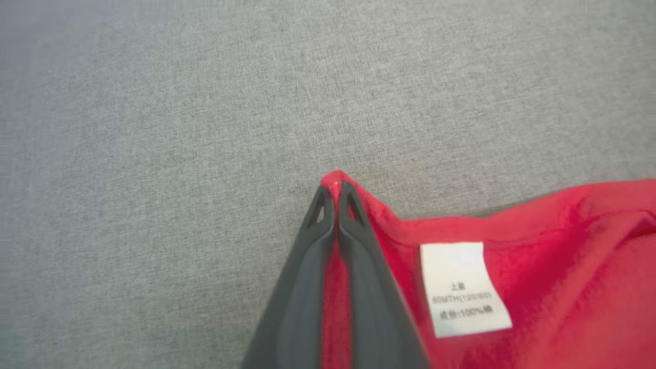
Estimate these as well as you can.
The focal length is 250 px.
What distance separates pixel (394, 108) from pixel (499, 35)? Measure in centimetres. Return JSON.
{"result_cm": 7.9}
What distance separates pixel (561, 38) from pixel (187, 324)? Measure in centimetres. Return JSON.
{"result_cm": 25.3}
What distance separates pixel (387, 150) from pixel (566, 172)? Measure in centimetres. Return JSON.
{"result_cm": 8.9}
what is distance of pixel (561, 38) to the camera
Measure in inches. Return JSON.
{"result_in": 5.4}
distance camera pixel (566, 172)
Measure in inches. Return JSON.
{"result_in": 4.7}
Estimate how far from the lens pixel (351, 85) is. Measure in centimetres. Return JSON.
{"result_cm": 13.7}
